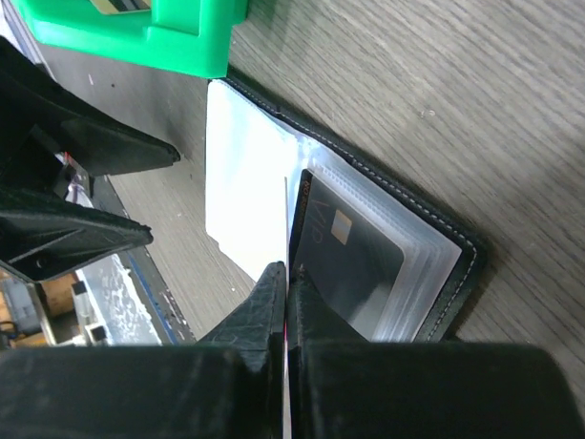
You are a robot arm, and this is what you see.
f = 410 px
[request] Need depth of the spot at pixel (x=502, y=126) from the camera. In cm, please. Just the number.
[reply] 10.6
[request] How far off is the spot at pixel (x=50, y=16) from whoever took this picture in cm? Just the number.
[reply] 14.6
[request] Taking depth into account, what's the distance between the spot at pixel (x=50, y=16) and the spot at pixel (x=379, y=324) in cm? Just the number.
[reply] 15.9
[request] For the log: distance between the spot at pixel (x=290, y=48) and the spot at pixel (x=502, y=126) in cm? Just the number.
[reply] 8.9
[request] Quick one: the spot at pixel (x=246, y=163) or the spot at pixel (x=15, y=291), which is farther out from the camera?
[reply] spot at pixel (x=15, y=291)
